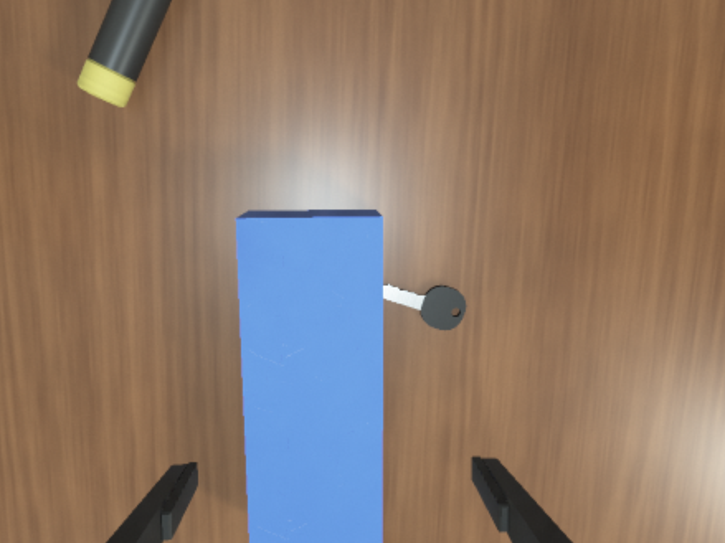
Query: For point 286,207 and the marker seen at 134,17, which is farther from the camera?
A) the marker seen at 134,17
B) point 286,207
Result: B
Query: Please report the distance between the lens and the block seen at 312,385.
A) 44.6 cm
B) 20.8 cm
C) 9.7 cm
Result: B
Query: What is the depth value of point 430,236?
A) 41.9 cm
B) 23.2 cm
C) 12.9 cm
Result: B
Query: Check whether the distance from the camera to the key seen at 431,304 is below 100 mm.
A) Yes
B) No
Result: B
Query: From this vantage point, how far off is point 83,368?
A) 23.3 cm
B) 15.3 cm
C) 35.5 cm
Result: A
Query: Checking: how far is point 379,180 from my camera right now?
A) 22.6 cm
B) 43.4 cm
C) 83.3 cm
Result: A
